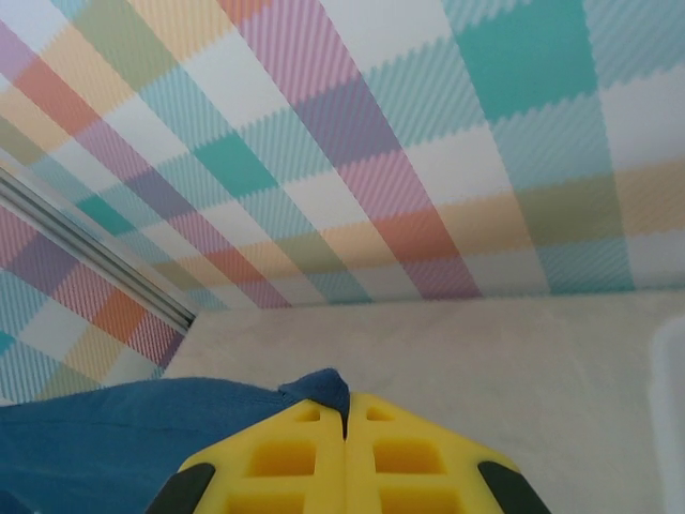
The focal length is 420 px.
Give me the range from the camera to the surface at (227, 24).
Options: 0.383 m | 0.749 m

0.383 m

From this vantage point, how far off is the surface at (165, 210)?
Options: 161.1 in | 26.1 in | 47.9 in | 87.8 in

26.1 in

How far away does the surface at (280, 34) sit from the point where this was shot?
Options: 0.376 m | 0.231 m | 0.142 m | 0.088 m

0.376 m

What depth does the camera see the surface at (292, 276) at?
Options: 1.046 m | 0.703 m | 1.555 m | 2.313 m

0.703 m

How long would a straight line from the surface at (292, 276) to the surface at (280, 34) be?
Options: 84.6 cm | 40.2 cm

40.2 cm

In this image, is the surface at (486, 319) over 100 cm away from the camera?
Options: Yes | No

No

